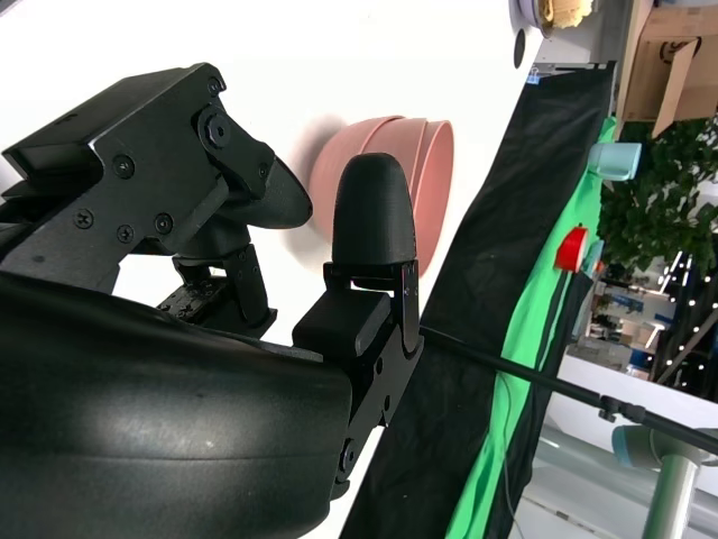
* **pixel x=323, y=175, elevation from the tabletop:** 2.1 cm
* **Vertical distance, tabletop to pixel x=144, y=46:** 0.0 cm
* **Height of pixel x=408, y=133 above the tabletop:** 7.6 cm
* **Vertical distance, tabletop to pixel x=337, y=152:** 2.8 cm
